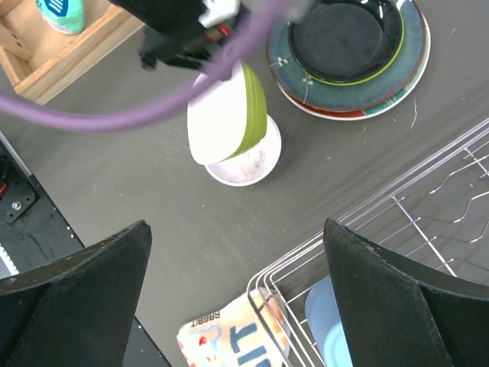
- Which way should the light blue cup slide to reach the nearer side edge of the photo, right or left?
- Right
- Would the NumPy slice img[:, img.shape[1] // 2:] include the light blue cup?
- Yes
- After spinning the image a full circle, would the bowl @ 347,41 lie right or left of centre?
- Right
